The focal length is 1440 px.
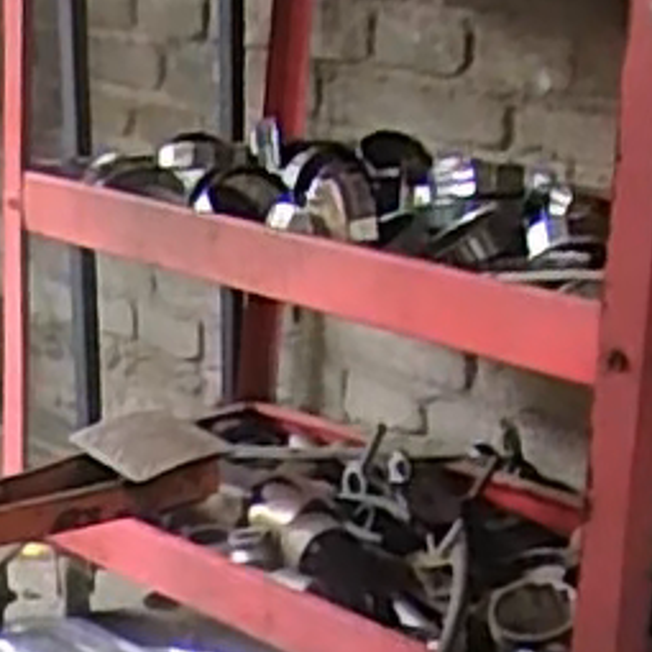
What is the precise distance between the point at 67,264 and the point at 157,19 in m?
0.314

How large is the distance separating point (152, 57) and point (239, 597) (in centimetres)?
80.2

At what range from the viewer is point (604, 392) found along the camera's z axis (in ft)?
2.983

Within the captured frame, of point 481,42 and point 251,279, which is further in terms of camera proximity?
point 481,42

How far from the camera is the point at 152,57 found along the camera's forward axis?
69.54 inches

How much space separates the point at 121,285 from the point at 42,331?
0.709 feet

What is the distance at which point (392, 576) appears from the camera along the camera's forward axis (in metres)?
1.250

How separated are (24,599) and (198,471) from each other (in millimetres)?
512

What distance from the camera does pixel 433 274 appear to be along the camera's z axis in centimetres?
99.3

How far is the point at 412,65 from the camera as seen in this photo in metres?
1.489

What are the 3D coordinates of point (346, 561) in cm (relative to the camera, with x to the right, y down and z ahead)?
(1.8, 20.5, 124.7)

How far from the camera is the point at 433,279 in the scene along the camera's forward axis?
995mm

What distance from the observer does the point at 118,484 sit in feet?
3.241

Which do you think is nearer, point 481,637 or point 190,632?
point 481,637

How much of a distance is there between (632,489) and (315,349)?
2.312ft

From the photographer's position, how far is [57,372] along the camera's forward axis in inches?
75.92

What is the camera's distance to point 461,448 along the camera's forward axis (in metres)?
1.493

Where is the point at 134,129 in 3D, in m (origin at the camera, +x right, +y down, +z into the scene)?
(-0.230, -0.235, 1.754)

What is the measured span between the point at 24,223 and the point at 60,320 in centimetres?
55.3

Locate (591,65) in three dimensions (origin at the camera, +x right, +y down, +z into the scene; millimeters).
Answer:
(242, -236, 1341)

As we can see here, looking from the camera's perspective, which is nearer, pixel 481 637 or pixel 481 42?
pixel 481 637
